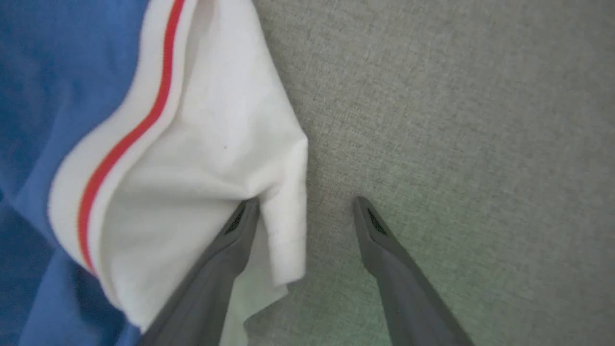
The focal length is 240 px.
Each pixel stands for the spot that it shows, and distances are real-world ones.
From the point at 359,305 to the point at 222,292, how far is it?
59 mm

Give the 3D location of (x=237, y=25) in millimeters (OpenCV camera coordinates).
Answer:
(-27, -58, 93)

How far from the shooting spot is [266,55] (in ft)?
0.308

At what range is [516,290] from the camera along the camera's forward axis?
97mm

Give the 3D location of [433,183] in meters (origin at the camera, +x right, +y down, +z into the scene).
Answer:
(0.053, 0.005, 0.098)

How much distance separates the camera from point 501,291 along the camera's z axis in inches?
3.82

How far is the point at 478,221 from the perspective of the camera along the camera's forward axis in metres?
0.098

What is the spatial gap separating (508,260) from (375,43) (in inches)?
4.27

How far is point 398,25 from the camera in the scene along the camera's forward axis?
0.102m

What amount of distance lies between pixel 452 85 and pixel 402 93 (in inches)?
0.86

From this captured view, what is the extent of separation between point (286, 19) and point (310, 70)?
25 millimetres

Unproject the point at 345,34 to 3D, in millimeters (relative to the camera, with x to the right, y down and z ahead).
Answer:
(17, -59, 102)

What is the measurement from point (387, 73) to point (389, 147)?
0.032m

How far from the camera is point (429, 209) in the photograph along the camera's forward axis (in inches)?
3.87

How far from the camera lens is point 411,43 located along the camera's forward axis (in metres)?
0.101

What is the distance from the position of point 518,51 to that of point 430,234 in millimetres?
91

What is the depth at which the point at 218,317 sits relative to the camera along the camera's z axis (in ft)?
0.218

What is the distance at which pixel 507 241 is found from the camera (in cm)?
9.7
